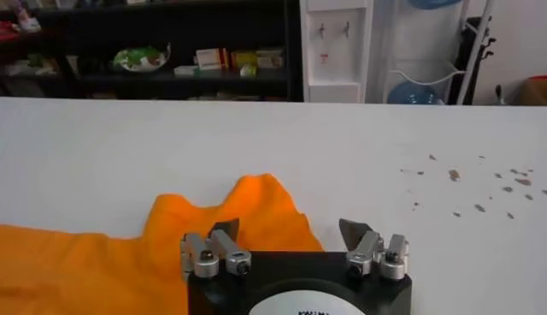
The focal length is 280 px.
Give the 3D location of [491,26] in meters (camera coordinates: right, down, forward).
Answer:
(1.057, -0.650, 1.364)

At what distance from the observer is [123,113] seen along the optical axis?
1.503 feet

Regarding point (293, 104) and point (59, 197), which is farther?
point (293, 104)

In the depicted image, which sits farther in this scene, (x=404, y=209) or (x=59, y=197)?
(x=59, y=197)

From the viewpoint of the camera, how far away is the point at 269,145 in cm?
33.6

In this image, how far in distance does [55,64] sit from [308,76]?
1.865m

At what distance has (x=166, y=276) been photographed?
0.205 meters

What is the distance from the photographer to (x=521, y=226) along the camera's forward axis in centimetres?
21.3

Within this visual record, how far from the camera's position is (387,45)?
1.469 metres

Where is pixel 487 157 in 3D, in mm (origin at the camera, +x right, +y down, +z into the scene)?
(212, -1, 279)

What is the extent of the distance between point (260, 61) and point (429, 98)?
927mm

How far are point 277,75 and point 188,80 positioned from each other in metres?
0.516

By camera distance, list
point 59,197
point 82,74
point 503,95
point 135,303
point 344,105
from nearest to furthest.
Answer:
point 135,303, point 59,197, point 344,105, point 503,95, point 82,74

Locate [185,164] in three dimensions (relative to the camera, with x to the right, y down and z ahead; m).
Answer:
(-0.106, 0.007, 0.322)

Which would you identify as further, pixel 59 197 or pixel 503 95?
pixel 503 95

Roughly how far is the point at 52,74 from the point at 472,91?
8.538ft

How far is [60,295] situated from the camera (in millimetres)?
200

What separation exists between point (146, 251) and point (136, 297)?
0.034 metres

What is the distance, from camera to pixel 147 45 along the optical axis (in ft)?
5.870

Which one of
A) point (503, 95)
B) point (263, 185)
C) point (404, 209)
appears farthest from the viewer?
point (503, 95)

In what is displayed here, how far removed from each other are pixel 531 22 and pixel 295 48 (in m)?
1.122

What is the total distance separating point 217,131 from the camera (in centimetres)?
37.8

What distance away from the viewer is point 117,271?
213 mm
